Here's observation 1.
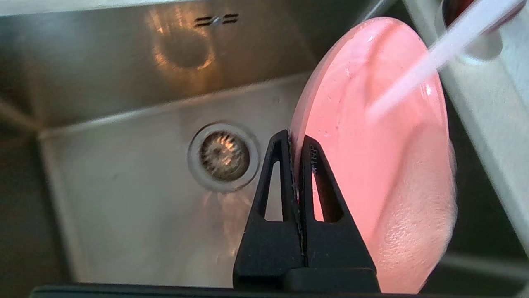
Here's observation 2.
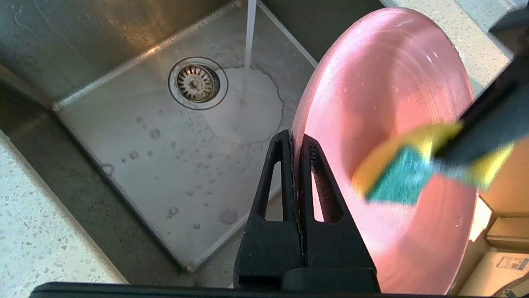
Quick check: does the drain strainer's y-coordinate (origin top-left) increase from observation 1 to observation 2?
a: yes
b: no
b
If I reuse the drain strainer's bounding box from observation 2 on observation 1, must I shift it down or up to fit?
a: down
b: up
a
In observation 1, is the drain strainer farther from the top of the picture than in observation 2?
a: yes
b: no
a
